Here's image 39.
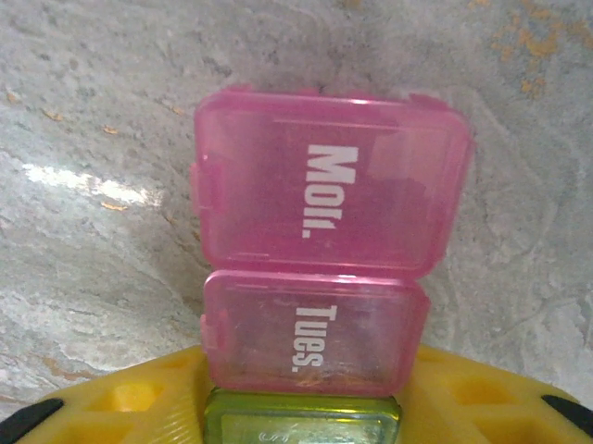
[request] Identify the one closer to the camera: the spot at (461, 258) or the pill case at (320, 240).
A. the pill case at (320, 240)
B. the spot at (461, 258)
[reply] A
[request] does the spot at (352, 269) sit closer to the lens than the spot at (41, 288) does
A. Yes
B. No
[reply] A
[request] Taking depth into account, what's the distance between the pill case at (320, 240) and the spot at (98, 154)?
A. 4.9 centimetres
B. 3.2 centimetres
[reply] A
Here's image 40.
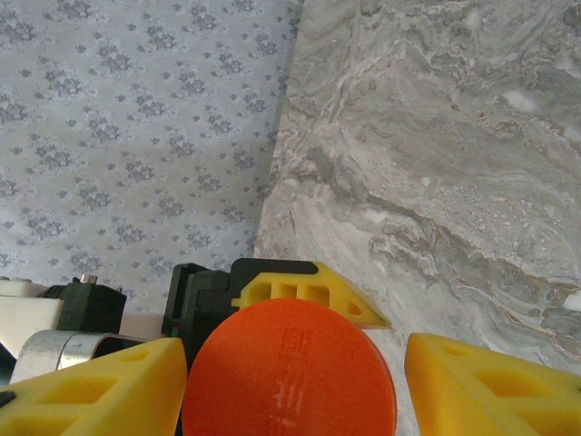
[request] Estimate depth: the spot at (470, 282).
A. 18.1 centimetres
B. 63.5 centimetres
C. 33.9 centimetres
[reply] C
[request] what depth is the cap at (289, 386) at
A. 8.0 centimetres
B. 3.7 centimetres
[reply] A
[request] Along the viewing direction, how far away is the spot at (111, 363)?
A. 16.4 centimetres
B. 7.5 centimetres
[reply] B
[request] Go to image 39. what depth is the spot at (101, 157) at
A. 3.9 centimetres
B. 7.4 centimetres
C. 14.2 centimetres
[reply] B
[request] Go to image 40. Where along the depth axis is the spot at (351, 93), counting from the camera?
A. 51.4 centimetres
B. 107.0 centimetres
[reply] A
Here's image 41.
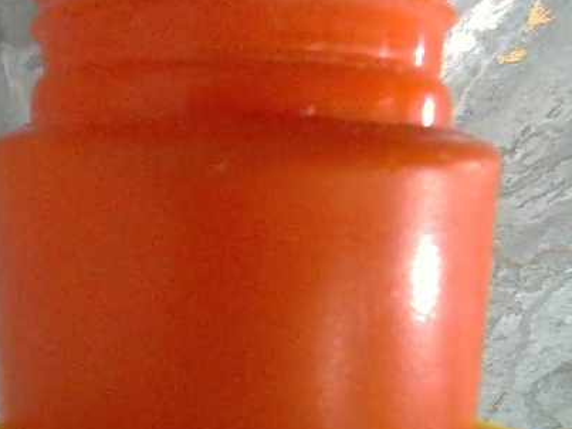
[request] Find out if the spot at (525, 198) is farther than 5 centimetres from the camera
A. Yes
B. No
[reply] A
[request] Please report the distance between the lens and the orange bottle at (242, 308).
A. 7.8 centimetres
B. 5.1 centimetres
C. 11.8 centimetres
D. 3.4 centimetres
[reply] B
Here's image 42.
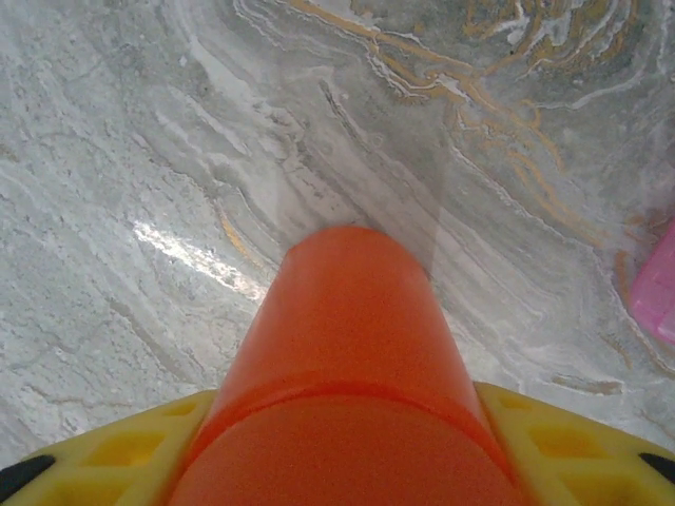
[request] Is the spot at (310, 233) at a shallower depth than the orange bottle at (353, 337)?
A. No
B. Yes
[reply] A
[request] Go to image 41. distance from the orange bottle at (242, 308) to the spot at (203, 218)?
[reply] 0.9 centimetres.
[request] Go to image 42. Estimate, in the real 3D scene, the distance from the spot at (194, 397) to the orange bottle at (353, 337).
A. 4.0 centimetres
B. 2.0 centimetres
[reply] A
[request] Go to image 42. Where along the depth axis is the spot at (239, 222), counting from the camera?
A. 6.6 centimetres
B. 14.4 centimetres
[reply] B
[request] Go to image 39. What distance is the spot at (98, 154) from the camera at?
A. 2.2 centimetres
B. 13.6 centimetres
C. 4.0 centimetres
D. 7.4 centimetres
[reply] D
